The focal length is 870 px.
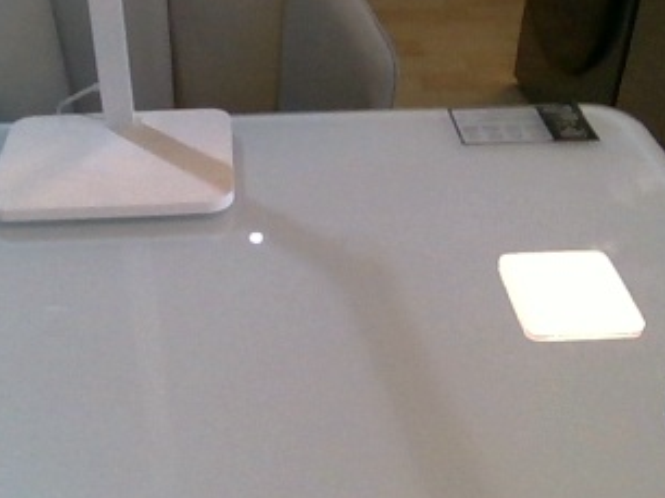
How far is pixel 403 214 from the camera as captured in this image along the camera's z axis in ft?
2.530

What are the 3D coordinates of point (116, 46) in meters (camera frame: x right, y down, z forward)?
(-0.200, -0.187, 0.777)

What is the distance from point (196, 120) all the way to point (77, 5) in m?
0.242

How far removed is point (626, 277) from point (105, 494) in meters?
0.433

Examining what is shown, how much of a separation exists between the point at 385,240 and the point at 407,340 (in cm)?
12.1

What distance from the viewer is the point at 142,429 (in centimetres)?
56.3

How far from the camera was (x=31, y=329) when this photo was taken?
62.9 cm

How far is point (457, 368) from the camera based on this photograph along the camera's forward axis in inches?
24.50

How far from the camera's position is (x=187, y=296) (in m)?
0.671

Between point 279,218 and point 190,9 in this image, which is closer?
point 279,218

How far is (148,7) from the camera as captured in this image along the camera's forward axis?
1.034 meters

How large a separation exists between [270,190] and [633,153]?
35.8 cm

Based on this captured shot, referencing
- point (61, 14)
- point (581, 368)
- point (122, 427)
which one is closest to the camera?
point (122, 427)

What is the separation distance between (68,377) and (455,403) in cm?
26.3

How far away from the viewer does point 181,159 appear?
78.8 centimetres

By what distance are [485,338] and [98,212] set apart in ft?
1.101

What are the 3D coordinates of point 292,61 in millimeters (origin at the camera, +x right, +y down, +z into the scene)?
(-49, -228, 1043)

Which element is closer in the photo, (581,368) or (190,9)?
(581,368)

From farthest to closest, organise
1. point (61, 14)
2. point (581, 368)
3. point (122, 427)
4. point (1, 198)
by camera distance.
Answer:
point (61, 14)
point (1, 198)
point (581, 368)
point (122, 427)

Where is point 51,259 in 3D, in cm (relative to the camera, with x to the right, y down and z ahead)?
(-23.2, 0.9, 69.8)

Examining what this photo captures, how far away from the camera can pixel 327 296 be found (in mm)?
678

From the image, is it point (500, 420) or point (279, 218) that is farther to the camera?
point (279, 218)

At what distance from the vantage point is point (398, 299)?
679 millimetres
